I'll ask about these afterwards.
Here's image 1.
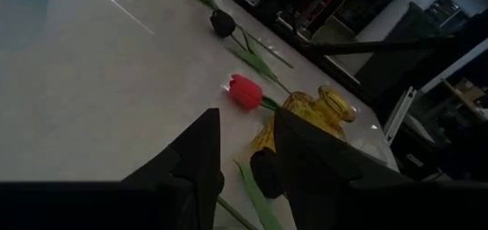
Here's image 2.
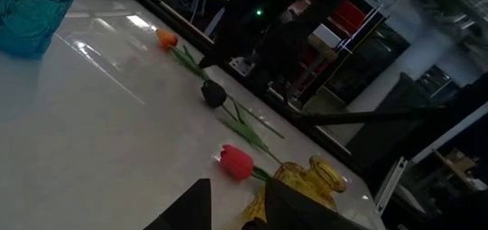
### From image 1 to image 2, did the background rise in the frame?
no

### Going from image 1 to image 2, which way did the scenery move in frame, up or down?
down

